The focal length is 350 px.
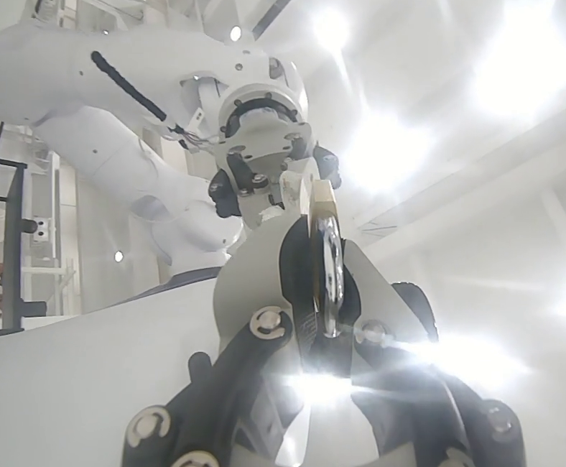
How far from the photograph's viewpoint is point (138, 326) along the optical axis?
0.415 metres

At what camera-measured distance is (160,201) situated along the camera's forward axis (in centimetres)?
55.4

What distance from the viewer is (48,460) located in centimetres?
33.6

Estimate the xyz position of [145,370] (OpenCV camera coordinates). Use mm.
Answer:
(-151, 151, 392)

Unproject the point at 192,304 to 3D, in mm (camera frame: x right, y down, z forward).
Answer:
(-109, 87, 432)

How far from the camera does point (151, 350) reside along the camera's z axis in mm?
401

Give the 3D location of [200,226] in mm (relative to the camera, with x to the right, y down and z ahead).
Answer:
(-123, -10, 543)

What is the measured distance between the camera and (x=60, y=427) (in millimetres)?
353

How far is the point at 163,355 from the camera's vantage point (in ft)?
1.312

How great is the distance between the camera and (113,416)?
37.0 cm

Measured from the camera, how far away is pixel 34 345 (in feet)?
1.291

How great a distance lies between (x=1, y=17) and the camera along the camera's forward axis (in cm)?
294.7
